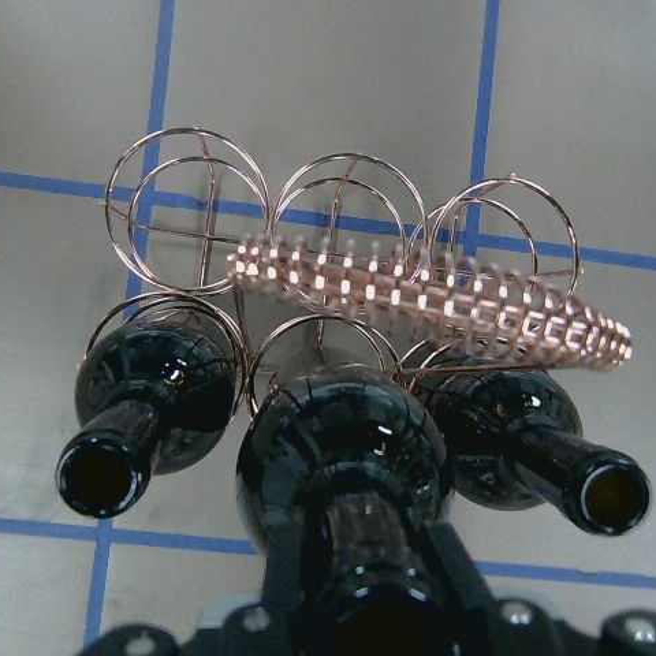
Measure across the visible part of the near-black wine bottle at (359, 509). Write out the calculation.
Real size ≈ 6.6 cm
Opposite edges: (242, 509), (440, 509)
Size in the image = 440 − 242 = 198 px
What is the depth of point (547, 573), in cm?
46.3
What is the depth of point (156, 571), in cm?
43.9
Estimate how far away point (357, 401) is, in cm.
20.4
